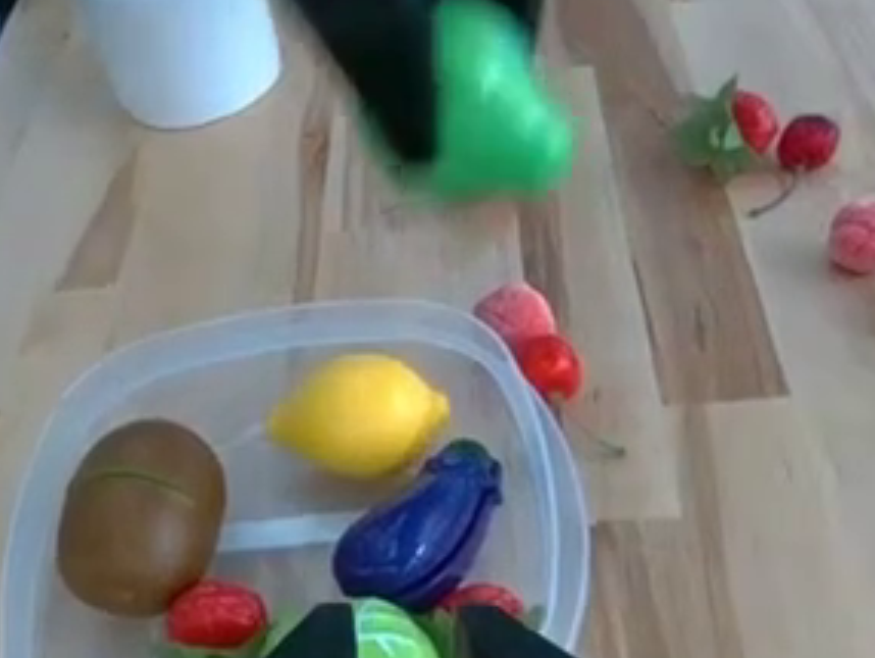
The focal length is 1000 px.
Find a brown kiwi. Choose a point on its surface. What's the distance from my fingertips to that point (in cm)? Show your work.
Where the fingertips would meet: pixel (421, 648), depth ≈ 10.9 cm
Brown kiwi: pixel (151, 488), depth ≈ 31.1 cm
Ahead = object depth - fingertip depth = 31.1 - 10.9 = 20.2 cm
Right of the fingertips ≈ -6.4 cm
Down from the fingertips ≈ -1.5 cm
Straight-line distance = √(ahead² + right² + down²) = √(20.2² + (-6.4)² + (-1.5)²) = 21.2 cm
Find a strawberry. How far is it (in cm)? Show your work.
Location: (218, 613)
Edge pixels: (169, 613), (267, 613)
Apparent size = 267 - 169 = 98 px
Physical size ≈ 3.0 cm
Distance = focal length × physical size / apparent size = 1000 × 3.0 / 98 = 30.6 cm
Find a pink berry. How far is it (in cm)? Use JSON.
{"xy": [870, 224], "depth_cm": 36.7}
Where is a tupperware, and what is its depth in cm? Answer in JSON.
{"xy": [273, 549], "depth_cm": 34.5}
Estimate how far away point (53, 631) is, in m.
0.34
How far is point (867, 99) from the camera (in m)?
0.44
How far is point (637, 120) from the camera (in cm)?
46.1
